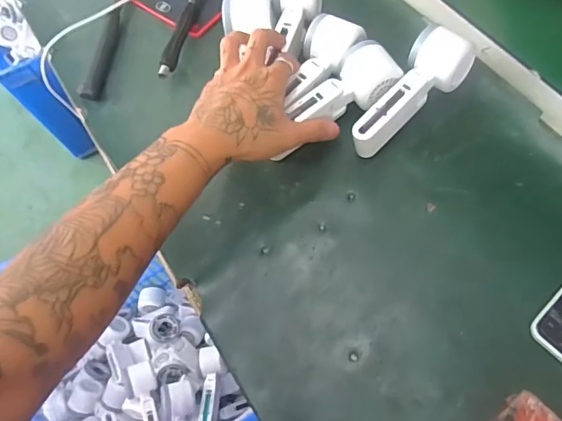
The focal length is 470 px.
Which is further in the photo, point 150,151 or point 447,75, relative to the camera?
point 447,75

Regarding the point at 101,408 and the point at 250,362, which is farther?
the point at 101,408

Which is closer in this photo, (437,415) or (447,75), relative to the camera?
(437,415)

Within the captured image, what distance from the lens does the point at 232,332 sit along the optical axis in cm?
43.8

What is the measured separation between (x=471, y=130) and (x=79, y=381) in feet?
3.147

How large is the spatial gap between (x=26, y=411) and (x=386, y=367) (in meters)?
0.262

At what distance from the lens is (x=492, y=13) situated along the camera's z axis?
0.609m

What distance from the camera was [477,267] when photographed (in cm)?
41.6

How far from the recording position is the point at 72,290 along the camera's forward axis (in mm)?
338

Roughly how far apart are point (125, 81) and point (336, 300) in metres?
0.374

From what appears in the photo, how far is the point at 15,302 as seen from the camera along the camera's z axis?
1.052 feet

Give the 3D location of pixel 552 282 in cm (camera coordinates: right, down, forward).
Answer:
(24.2, 6.5, 39.6)

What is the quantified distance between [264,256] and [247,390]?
12.3cm

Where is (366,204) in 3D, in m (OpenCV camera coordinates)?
(0.087, -0.006, 0.467)

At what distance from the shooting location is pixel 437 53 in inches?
19.00

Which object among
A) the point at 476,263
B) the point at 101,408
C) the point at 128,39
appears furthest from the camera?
the point at 101,408

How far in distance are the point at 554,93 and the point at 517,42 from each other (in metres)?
0.126

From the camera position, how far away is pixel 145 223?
37.2cm

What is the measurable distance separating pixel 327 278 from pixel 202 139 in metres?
0.169

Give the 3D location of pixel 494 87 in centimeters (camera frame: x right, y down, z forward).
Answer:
(23.3, -13.4, 49.3)

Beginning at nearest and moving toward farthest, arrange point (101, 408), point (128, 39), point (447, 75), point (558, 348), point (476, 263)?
point (558, 348)
point (476, 263)
point (447, 75)
point (128, 39)
point (101, 408)

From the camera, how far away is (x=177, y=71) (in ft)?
1.972

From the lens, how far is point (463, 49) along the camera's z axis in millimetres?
476
